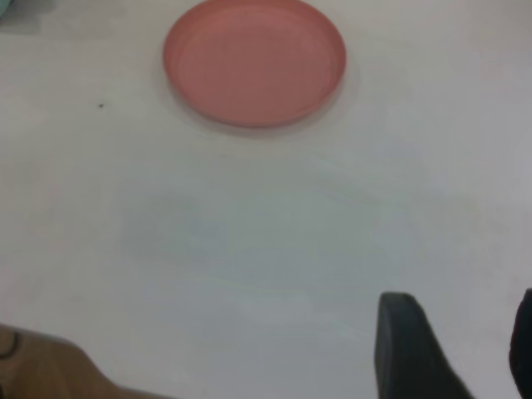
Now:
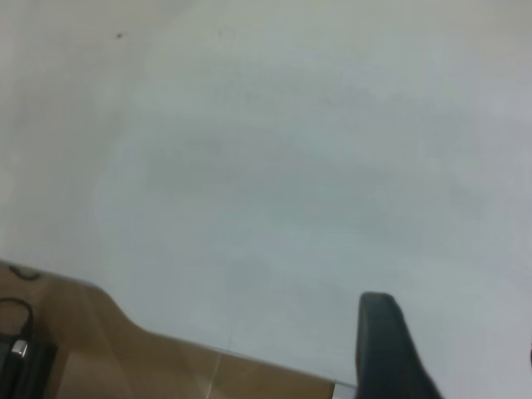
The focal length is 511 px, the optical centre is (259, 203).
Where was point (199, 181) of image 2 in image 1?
[175, 237]
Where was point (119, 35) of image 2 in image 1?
[100, 105]
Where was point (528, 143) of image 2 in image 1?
[482, 196]
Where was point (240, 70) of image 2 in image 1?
[214, 134]
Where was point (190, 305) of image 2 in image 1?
[165, 358]
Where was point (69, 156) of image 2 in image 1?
[48, 216]
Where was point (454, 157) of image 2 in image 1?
[416, 210]
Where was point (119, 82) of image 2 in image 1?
[99, 147]
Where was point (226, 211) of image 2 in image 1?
[201, 265]
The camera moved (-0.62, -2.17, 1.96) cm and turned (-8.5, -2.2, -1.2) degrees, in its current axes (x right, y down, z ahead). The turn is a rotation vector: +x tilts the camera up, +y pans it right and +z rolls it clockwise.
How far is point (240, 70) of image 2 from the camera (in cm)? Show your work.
In image 1: (214, 134)
Lens distortion: small
Without the rotation = (214, 134) rotated by (8.5, 2.2, 1.2) degrees = (235, 54)
Shift in y = 54 - 70 = -16 px
Pixels from centre = 54 - 203 = -149 px
Depth = (focal length · move down - pixels from centre · move ahead) / shift = (511 · (-2.17) - (-149) · 1.96) / (-16) = (-1108.87 - (-292.04)) / (-16) = -816.83 / (-16) = 51.1 cm
